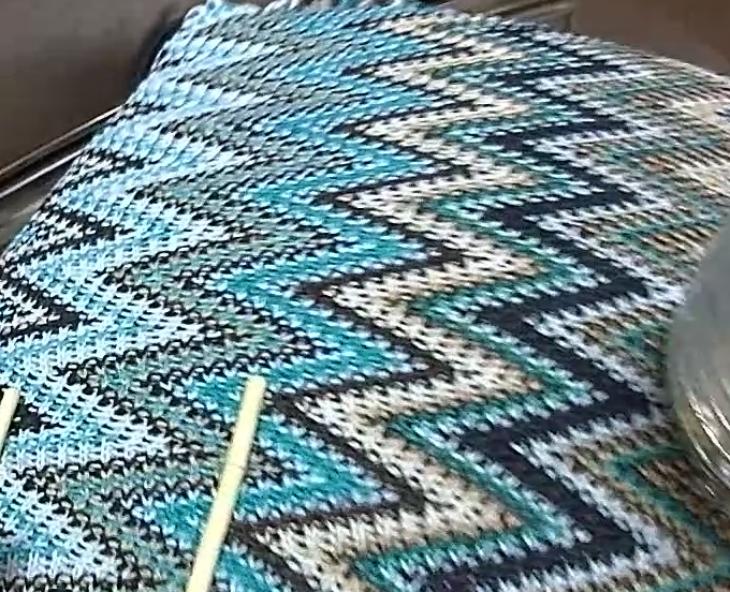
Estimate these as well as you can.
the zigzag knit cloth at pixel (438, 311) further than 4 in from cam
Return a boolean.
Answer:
true
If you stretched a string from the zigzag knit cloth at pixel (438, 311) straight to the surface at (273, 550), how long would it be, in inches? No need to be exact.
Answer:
3 in
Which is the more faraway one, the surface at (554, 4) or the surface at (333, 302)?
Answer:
the surface at (554, 4)
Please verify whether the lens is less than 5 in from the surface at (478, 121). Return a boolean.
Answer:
false
